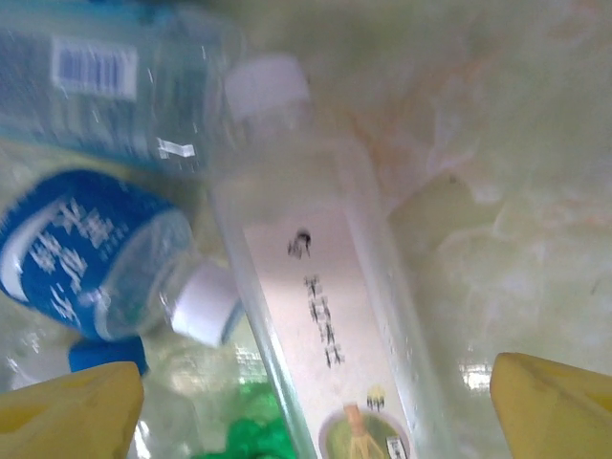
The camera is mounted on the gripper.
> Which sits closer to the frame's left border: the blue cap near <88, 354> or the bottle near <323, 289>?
the blue cap
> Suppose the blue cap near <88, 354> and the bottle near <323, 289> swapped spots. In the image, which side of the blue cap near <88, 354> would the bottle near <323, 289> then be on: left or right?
left
